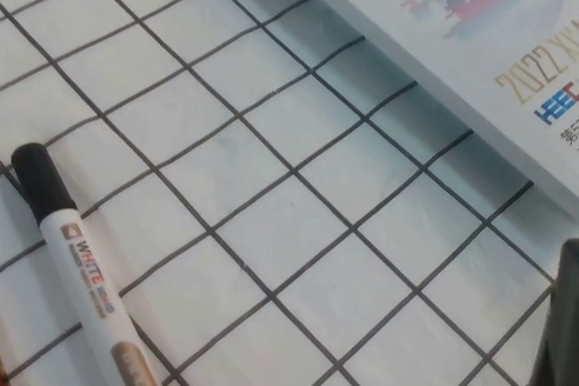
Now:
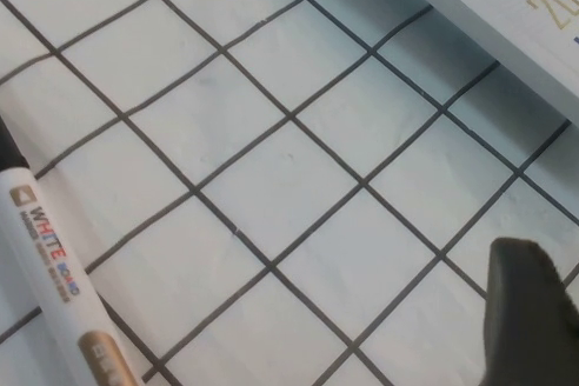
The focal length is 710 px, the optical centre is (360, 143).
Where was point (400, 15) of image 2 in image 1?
[390, 89]
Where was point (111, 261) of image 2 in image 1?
[139, 287]
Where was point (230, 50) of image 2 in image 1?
[245, 115]
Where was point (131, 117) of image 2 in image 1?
[161, 169]
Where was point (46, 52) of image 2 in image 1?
[94, 115]
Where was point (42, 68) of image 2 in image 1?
[91, 128]
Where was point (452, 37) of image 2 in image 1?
[434, 107]
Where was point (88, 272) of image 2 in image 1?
[121, 295]
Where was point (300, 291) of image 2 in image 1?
[295, 317]
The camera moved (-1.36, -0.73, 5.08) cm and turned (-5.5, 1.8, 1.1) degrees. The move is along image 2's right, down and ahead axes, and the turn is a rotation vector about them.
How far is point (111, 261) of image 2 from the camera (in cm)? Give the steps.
Match in image 1: (139, 287)
Lens distortion: small
With the camera's turn undone = (139, 287) rotated by (5.5, -1.8, -1.1) degrees = (120, 223)
Shift in y = 223 - 261 = -38 px
Pixels from centre = 223 - 143 = 80 px
Depth = (focal length * move down - pixels from centre * move ahead) / shift = (710 * (-0.73) - 80 * 5.08) / (-38) = (-518.3 - 406.4) / (-38) = -924.7 / (-38) = 24.3 cm
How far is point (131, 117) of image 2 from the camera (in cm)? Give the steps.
Match in image 1: (161, 169)
Lens distortion: small
With the camera's turn undone = (161, 169) rotated by (5.5, -1.8, -1.1) degrees = (136, 105)
Shift in y = 105 - 117 = -12 px
Pixels from centre = 105 - 143 = -38 px
Depth = (focal length * move down - pixels from centre * move ahead) / shift = (710 * (-0.73) - (-38) * 5.08) / (-12) = (-518.3 - (-193.04)) / (-12) = -325.26 / (-12) = 27.1 cm
